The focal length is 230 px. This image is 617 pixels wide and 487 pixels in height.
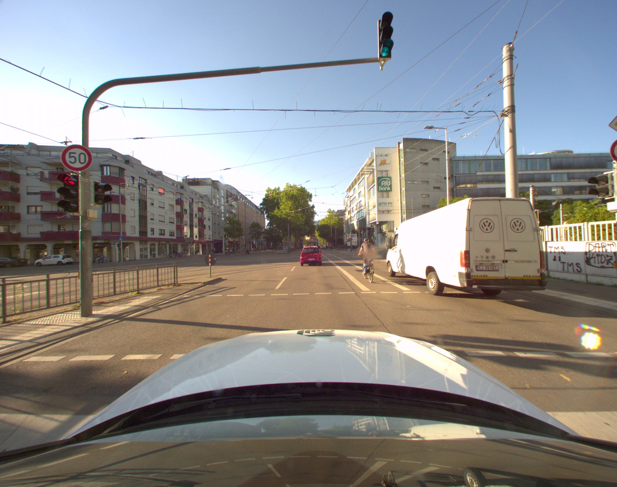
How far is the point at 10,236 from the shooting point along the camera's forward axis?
3182 centimetres

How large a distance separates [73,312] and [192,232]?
196 feet

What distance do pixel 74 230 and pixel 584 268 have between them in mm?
51630

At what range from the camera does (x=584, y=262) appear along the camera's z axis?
756 centimetres

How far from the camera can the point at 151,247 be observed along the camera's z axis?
47.7 metres

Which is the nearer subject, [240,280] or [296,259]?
[240,280]

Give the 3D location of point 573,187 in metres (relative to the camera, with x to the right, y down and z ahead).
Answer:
(61.65, -12.91, 54.67)

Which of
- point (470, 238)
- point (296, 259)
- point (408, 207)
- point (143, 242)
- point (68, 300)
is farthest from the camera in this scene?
point (408, 207)

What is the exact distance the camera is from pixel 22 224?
109 feet

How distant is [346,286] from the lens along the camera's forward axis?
7.96 metres

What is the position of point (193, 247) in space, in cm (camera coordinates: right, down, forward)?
(-3071, 144, 5933)

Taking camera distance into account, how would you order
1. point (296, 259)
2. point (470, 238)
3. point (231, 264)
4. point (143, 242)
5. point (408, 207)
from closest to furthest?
point (470, 238)
point (231, 264)
point (296, 259)
point (143, 242)
point (408, 207)

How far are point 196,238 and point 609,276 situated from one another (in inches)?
2645

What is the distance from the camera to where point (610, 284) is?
685cm

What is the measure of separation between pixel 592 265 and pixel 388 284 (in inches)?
249

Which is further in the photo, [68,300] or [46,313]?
[68,300]

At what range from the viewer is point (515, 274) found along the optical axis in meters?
5.21

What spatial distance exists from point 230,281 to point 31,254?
49262 millimetres

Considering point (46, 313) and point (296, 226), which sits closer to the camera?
point (46, 313)

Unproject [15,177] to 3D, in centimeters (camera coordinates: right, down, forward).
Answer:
(-4171, -899, 3237)

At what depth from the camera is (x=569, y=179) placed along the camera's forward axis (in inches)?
2155

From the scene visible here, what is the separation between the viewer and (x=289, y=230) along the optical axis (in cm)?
5615

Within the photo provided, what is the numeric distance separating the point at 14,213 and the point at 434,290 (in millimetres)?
52304
